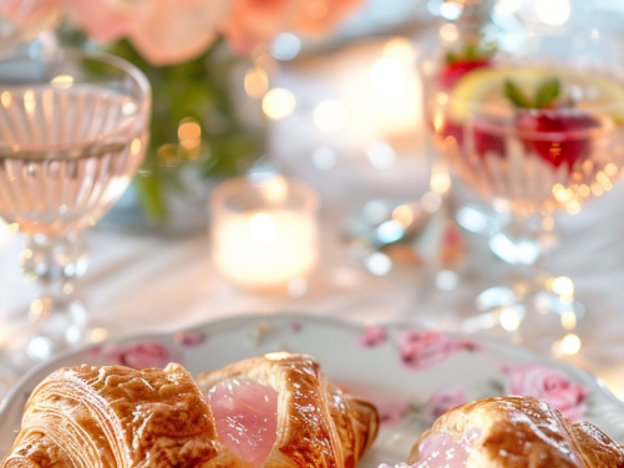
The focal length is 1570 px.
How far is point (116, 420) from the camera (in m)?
0.576
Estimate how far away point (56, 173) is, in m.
0.667
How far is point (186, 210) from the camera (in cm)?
82.1
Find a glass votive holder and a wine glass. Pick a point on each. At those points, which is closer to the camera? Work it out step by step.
Glass votive holder: at (264, 230), depth ~ 77.5 cm
Wine glass: at (542, 151), depth ~ 69.8 cm
Comparison: 69.8 < 77.5
Closer to the camera: wine glass
